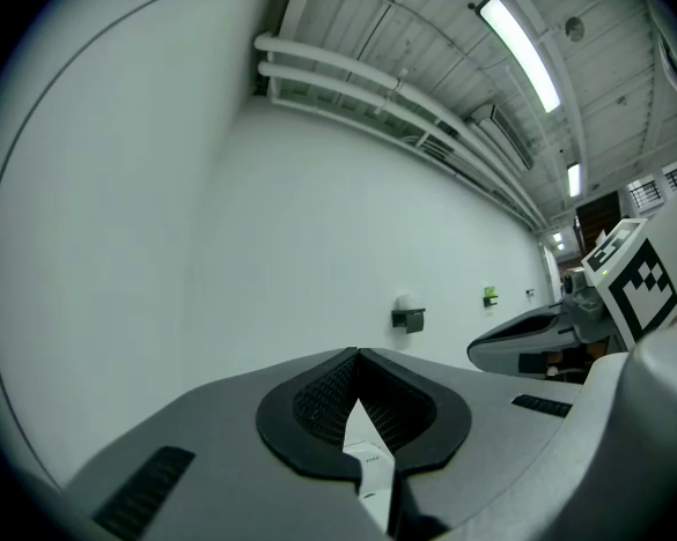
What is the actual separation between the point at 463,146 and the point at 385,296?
1.66 m

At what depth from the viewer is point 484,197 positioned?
1.94m

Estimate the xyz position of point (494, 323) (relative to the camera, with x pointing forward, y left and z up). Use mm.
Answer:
(1421, -1639, -587)

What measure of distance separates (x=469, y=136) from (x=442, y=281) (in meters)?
1.38

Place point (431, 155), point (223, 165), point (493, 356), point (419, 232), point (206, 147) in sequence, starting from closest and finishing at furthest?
point (493, 356) < point (206, 147) < point (223, 165) < point (419, 232) < point (431, 155)

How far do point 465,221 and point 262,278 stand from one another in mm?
1928

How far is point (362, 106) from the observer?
1243 millimetres

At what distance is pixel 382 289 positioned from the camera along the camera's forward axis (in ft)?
3.26

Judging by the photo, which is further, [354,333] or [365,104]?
[365,104]

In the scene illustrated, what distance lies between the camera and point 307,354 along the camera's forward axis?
0.78 metres

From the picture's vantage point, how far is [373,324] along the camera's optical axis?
932 millimetres

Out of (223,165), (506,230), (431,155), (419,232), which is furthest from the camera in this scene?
(506,230)

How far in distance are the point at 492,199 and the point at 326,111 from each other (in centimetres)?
256.7

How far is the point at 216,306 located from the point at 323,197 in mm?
790

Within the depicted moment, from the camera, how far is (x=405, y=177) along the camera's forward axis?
1293 mm

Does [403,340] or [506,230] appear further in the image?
[506,230]

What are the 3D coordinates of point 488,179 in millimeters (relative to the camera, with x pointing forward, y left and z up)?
(1721, -2036, 1237)

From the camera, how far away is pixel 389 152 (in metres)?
1.30

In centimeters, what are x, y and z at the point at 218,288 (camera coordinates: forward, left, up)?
(70.1, 53.0, -8.2)

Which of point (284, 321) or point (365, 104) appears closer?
point (284, 321)

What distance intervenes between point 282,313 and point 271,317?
54 mm

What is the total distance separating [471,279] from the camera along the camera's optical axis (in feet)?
4.48

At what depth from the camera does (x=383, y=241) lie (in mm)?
1068
